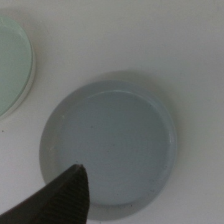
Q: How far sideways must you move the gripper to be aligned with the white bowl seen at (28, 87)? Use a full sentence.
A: The sideways correction needed to align the end effector with the white bowl seen at (28, 87) is 20 cm to the left.
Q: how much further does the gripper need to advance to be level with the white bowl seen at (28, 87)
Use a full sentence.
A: The forward distance from the fingertips along the gripper's axis to the white bowl seen at (28, 87) is 30 cm.
